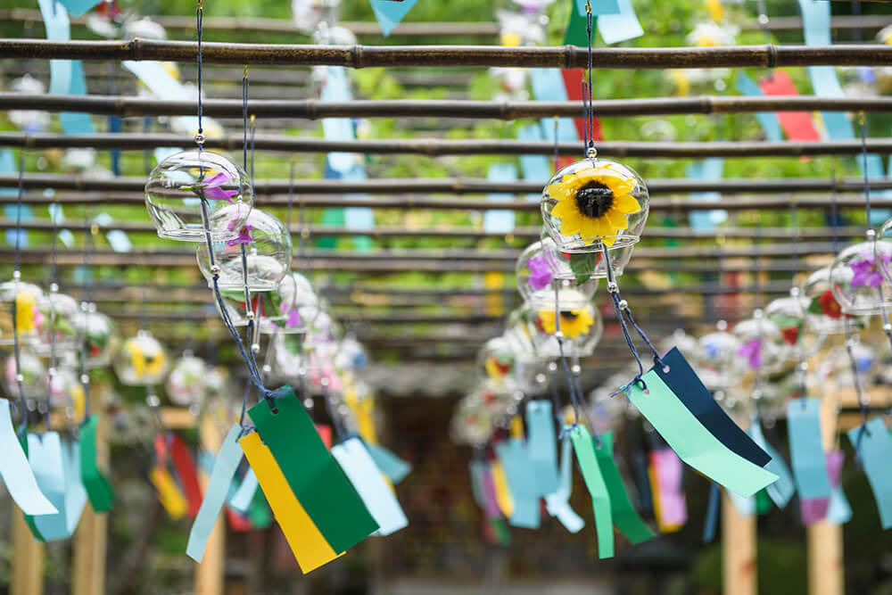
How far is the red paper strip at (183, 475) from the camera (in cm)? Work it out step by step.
Opposite edges: (171, 433), (197, 512)
Actual size ≈ 30.5 cm
Size in pixels = √((197 − 171)² + (512 − 433)²) = 83 px
Focal length ≈ 930 px
Depth = focal length × actual size ÷ size in pixels = 930 × 30.5 ÷ 83 = 341.7 cm
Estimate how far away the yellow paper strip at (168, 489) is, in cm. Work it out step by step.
Opposite edges: (156, 466), (182, 518)
Actual size ≈ 24.1 cm
Size in pixels = √((182 − 156)² + (518 − 466)²) = 58 px
Depth = focal length × actual size ÷ size in pixels = 930 × 24.1 ÷ 58 = 386.4 cm
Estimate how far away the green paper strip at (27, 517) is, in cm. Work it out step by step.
Opposite edges: (18, 437), (36, 540)
Actual size ≈ 25.3 cm
Size in pixels = √((36 − 18)² + (540 − 437)²) = 105 px
Depth = focal length × actual size ÷ size in pixels = 930 × 25.3 ÷ 105 = 224.1 cm
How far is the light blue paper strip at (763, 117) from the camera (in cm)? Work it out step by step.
Opposite edges: (739, 72), (780, 141)
Actual size ≈ 25.6 cm
Size in pixels = √((780 − 739)² + (141 − 72)²) = 80 px
Depth = focal length × actual size ÷ size in pixels = 930 × 25.6 ÷ 80 = 297.6 cm
